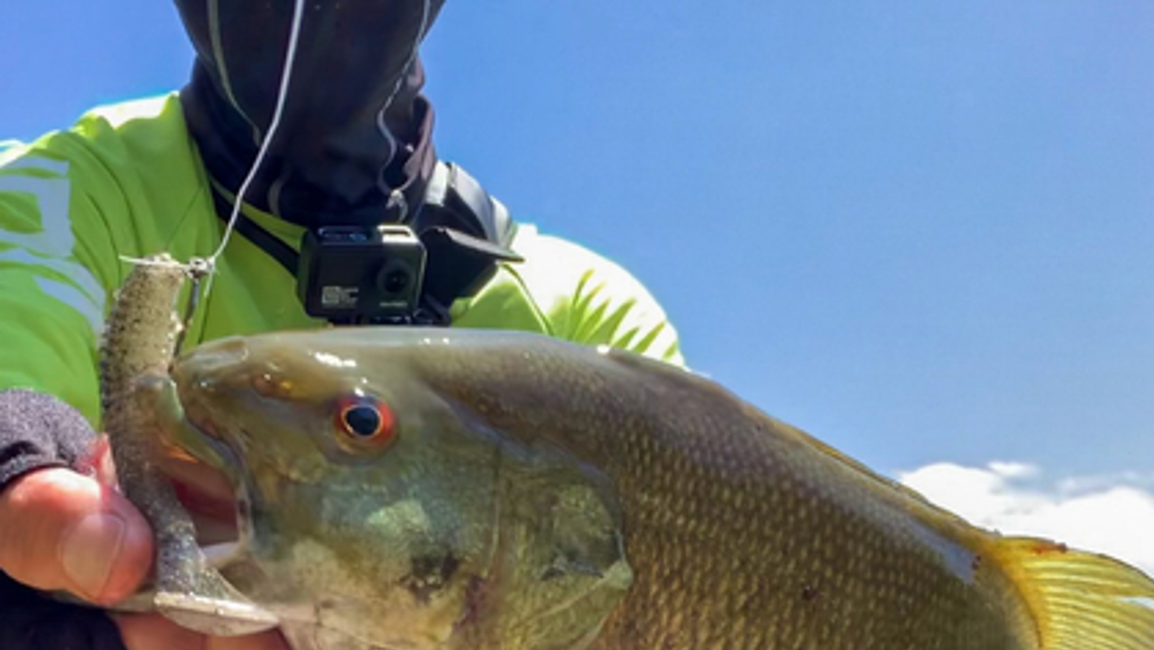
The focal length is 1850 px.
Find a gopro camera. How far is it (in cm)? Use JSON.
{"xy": [362, 274], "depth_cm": 90.3}
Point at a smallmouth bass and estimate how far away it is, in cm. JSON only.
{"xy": [720, 643], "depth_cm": 65.6}
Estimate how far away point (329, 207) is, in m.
1.00
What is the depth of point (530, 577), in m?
0.63
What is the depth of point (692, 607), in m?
0.65
